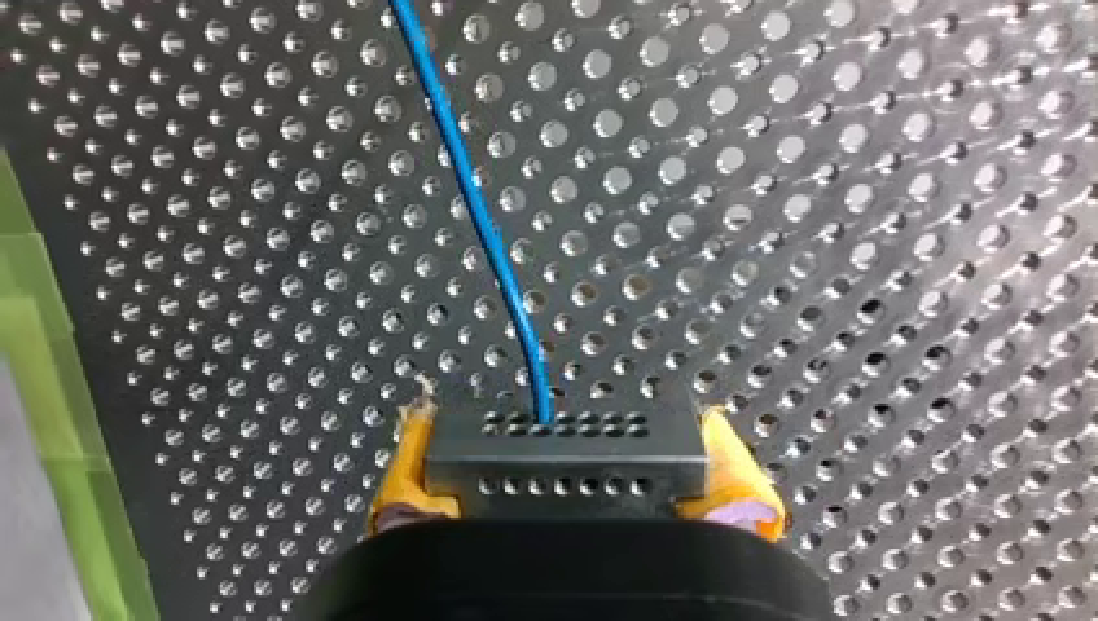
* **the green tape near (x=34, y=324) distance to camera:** 354 mm
